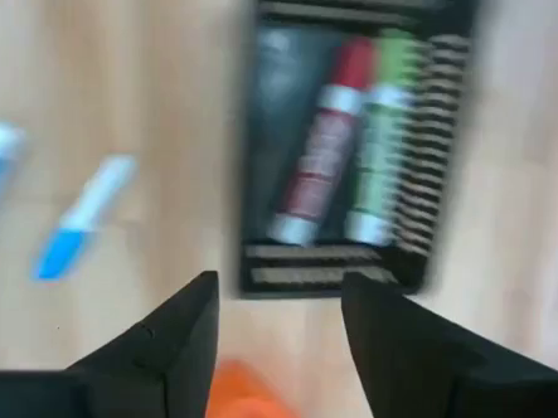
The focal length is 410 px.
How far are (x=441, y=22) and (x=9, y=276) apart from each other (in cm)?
27.1

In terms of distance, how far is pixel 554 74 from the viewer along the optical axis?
272 mm

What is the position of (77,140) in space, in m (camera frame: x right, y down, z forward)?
(-0.112, -0.038, 0.217)

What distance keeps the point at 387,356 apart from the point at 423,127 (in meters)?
0.175

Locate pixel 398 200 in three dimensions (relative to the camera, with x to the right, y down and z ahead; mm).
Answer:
(70, -5, 249)

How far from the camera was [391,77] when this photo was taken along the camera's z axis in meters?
0.229

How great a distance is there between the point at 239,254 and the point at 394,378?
17.9 cm

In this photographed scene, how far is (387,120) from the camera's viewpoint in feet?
0.773

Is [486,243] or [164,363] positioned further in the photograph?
[486,243]

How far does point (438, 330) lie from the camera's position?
0.074 meters

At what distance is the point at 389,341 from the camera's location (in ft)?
0.262

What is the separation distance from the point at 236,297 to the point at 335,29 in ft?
0.551

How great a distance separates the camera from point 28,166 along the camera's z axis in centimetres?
21.4

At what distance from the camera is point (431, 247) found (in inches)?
9.61

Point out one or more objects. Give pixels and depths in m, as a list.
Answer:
- red marker [323,136]: 0.229 m
- green marker [379,130]: 0.237 m

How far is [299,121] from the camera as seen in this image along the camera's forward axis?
0.230 metres

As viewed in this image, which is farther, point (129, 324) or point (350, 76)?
point (129, 324)

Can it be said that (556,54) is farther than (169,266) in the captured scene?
Yes
